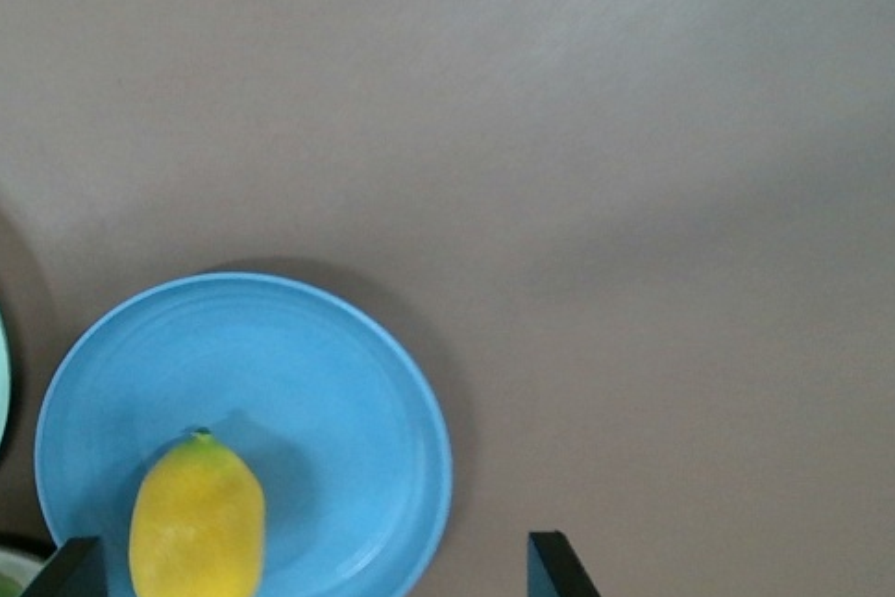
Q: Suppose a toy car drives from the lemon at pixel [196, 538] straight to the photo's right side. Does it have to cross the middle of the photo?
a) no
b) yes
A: b
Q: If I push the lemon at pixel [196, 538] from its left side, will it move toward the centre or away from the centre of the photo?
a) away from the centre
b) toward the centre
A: b
